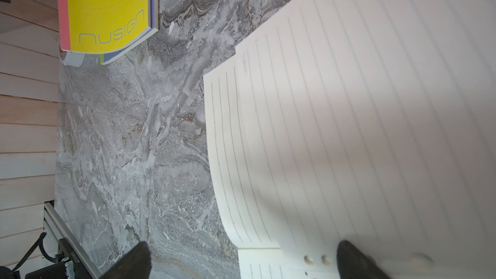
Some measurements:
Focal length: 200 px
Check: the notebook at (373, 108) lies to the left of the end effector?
no

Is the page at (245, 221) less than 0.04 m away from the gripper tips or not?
no

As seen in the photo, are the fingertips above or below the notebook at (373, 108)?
below

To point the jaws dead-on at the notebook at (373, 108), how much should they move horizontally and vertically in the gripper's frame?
60 mm right, 59 mm up

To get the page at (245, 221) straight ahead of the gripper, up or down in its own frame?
down

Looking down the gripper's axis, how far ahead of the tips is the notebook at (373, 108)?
about 29 mm

